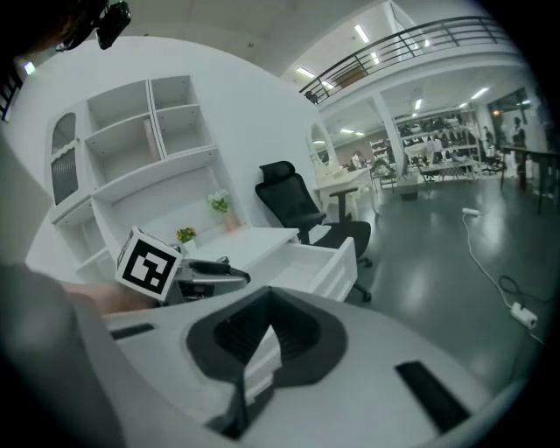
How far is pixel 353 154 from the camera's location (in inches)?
141.91

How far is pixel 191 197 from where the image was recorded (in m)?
0.780

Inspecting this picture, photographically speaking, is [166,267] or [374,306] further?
[374,306]

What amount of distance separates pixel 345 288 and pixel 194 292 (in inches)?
13.48

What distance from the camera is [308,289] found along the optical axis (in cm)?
22.6

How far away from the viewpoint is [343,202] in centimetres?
104.3

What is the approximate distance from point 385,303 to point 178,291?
1.146m

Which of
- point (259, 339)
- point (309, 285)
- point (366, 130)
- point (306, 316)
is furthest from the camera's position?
point (366, 130)

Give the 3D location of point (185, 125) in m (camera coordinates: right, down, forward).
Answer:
(-0.598, -0.664, 0.670)

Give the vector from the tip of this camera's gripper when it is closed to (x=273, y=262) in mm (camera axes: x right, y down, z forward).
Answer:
(6, 111, 430)

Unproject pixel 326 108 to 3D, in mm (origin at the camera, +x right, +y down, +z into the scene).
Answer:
(1510, -3265, 2909)

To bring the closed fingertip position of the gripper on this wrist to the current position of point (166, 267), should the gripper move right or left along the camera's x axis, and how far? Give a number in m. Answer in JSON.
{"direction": "left", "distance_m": 0.119}

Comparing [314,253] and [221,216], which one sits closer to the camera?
[314,253]

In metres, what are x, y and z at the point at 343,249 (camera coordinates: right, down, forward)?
(0.168, 0.063, 0.294)

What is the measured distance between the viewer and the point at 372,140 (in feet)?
10.003

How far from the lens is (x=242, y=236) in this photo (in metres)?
0.662

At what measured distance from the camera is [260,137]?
1.070 metres

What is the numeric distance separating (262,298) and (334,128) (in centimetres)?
510.2

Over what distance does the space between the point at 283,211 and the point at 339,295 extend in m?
0.787

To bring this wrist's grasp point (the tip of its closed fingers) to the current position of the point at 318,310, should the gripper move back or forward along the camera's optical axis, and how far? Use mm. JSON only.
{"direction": "back", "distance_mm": 39}

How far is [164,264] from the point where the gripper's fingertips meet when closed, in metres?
0.123

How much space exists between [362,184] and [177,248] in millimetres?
1914

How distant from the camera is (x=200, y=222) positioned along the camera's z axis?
818 mm

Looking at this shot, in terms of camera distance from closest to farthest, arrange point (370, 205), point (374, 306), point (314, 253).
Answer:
point (314, 253)
point (374, 306)
point (370, 205)

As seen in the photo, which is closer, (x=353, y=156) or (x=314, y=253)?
(x=314, y=253)

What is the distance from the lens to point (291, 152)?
1317mm

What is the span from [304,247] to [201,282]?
350 millimetres
